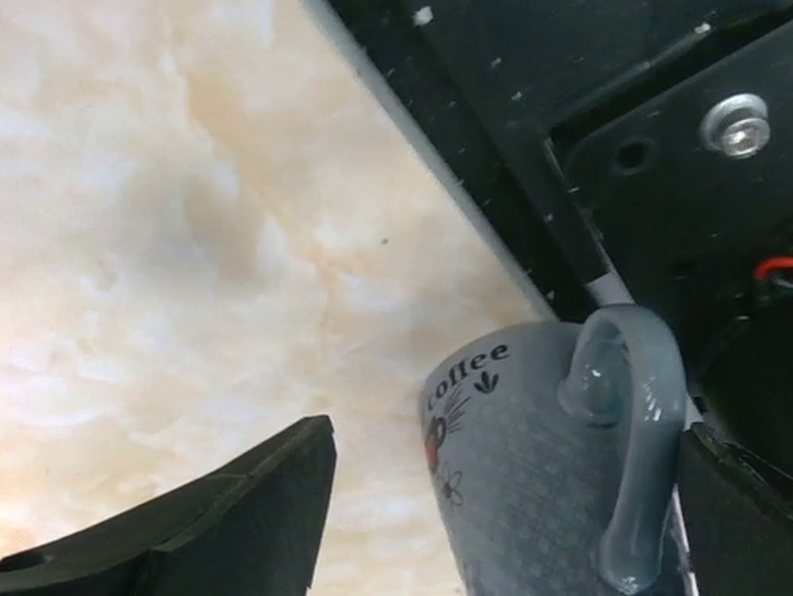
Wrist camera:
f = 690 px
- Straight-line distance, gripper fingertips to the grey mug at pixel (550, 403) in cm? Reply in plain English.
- Looks like 2.1 centimetres.
